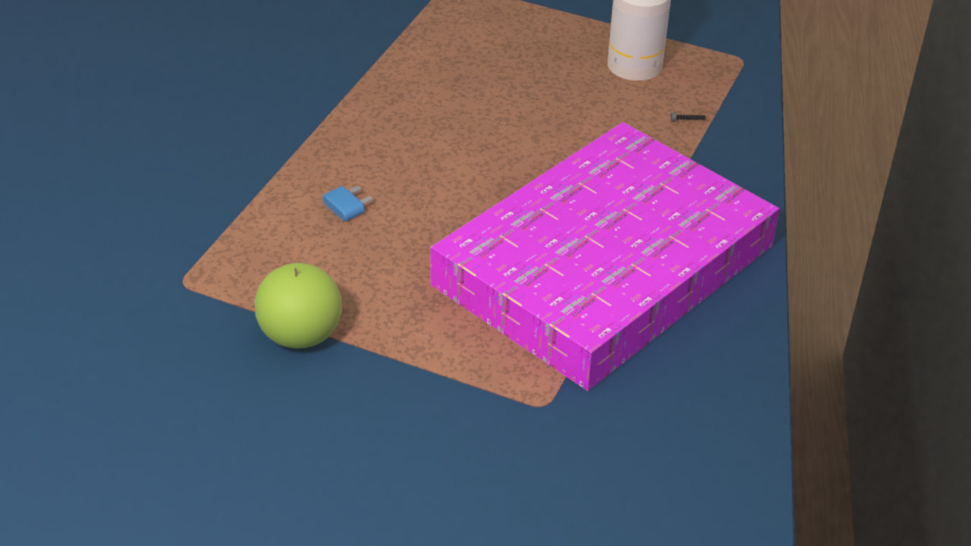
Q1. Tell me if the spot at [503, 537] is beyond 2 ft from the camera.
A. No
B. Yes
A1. B. Yes

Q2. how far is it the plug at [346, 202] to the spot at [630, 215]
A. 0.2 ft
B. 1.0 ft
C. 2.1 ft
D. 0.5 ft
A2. B. 1.0 ft

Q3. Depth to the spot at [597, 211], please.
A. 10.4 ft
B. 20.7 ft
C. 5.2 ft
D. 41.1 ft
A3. C. 5.2 ft

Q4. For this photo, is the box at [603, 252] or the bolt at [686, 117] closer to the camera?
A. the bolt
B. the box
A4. B. the box

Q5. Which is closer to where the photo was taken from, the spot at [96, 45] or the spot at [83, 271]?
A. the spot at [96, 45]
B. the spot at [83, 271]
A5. B. the spot at [83, 271]

